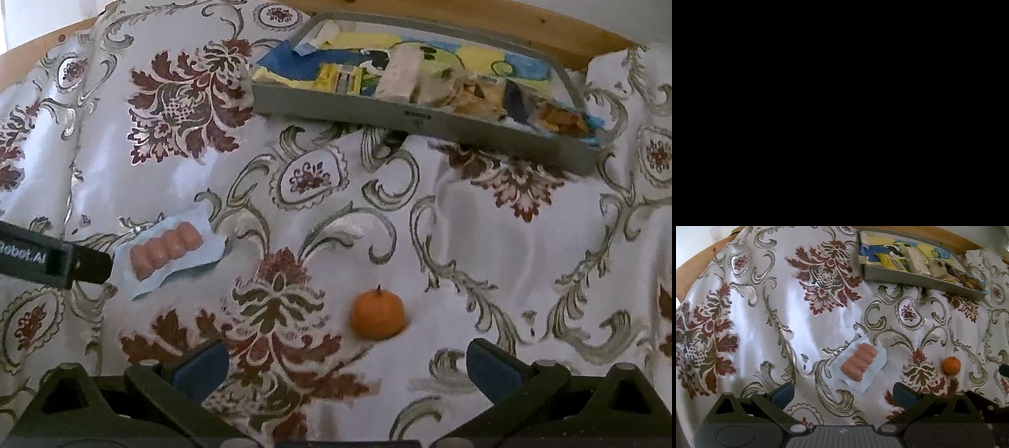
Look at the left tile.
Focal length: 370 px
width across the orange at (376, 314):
4.0 centimeters
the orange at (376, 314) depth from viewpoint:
23.9 centimeters
